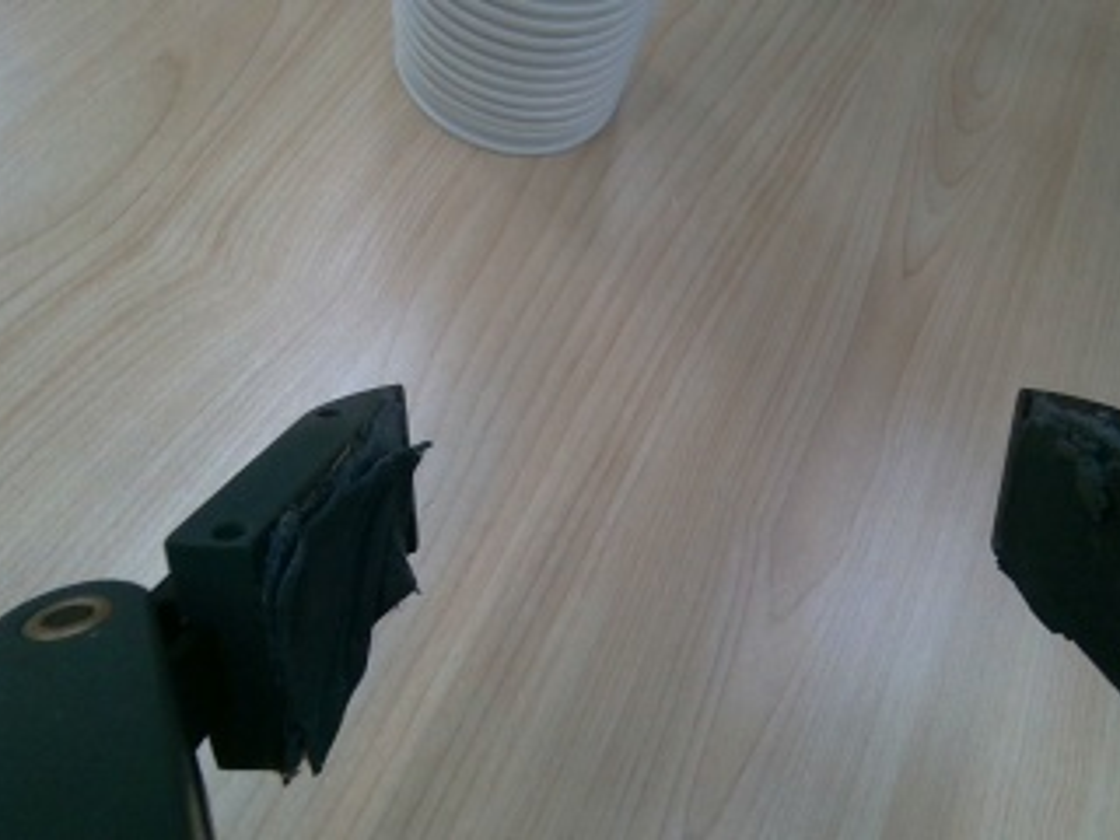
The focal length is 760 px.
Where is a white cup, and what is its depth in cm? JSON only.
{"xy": [512, 64], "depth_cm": 19.9}
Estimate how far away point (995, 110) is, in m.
0.296
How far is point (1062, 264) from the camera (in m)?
0.278
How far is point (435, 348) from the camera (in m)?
0.206
